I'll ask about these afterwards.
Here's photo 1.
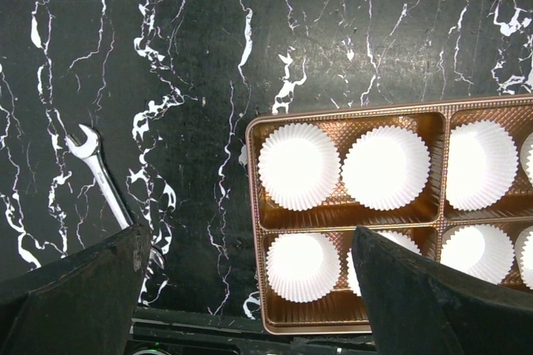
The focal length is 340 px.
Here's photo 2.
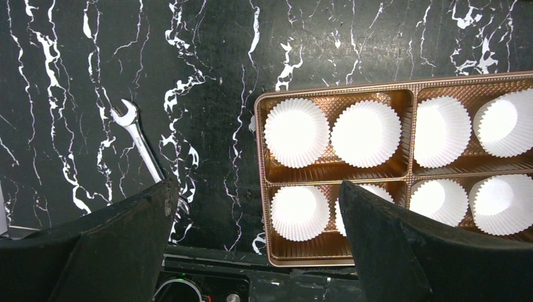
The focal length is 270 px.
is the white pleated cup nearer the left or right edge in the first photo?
Right

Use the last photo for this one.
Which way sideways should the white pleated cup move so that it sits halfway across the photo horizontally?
Left

